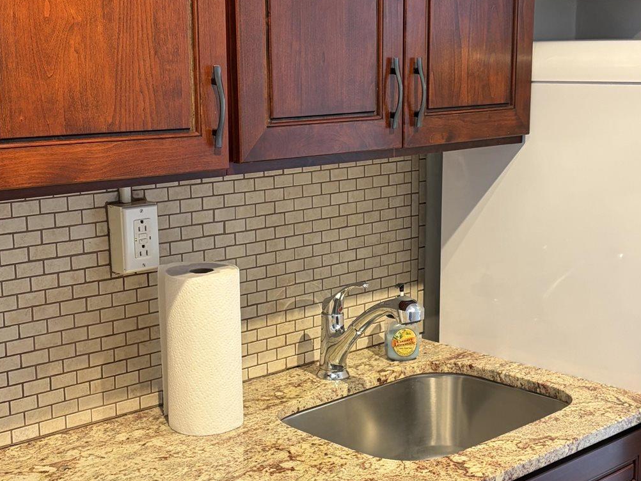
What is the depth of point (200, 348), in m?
1.873
